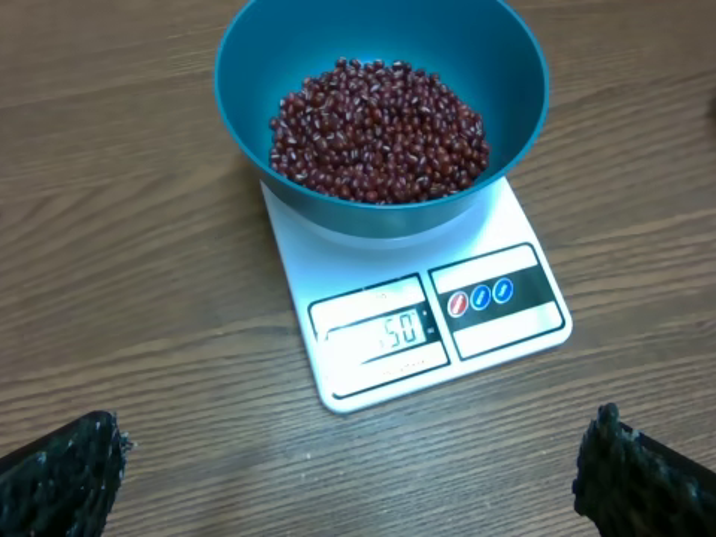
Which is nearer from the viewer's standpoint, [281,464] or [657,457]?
[657,457]

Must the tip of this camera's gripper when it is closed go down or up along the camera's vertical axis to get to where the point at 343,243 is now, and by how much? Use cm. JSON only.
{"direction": "up", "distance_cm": 4.8}

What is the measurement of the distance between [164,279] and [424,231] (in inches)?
6.40

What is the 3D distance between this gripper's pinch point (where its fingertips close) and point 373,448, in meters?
0.180

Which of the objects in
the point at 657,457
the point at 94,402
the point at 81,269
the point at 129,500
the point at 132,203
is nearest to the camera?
the point at 657,457

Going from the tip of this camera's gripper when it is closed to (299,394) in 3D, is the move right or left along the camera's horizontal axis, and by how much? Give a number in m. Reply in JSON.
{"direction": "left", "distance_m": 0.033}

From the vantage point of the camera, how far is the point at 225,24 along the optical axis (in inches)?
15.79

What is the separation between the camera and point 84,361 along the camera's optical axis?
10.98 inches

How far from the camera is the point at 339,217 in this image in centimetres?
22.8

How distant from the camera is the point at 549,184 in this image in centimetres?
34.1

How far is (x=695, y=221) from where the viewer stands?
13.04 inches

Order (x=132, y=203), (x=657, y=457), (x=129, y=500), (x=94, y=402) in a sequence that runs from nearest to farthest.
1. (x=657, y=457)
2. (x=129, y=500)
3. (x=94, y=402)
4. (x=132, y=203)

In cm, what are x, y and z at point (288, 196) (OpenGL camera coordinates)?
(-3.3, 3.4, -23.0)

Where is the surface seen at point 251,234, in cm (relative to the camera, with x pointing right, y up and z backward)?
(-7.0, 2.2, -31.7)

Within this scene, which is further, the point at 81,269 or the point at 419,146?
the point at 81,269

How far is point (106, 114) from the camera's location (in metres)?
0.357

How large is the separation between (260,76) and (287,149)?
0.044 metres

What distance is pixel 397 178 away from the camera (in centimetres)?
26.9

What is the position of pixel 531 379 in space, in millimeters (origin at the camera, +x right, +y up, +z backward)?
(101, -65, -282)

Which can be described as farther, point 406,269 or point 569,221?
point 569,221

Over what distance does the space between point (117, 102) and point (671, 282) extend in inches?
16.15

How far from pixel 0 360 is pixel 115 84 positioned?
0.708ft

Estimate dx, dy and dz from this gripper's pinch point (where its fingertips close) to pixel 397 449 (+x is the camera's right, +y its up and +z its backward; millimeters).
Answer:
(22, -65, -168)

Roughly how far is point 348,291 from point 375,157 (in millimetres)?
79

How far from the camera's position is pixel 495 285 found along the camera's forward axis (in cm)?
28.5

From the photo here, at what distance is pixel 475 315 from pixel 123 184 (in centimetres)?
24.9

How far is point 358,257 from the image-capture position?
0.939 feet
